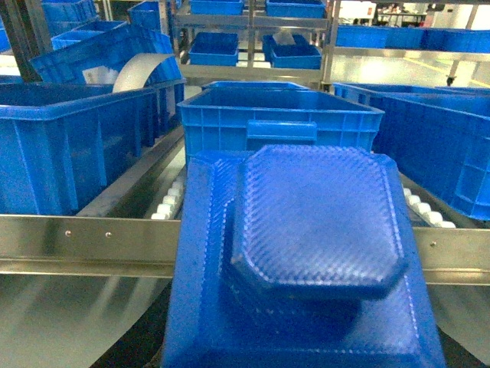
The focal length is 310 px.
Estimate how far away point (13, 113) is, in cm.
36.7
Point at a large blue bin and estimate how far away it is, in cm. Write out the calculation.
Pixel: (227, 119)
Endpoints: (183, 126), (382, 112)
Size in pixels = √((382 - 183)² + (126 - 112)²) = 199 px
True size ≈ 30.0 cm
Distance from the camera = focal length · true size / size in pixels = 310 · 30.0 / 199 = 46.7 cm
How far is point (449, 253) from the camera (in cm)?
46.7
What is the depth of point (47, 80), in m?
0.857
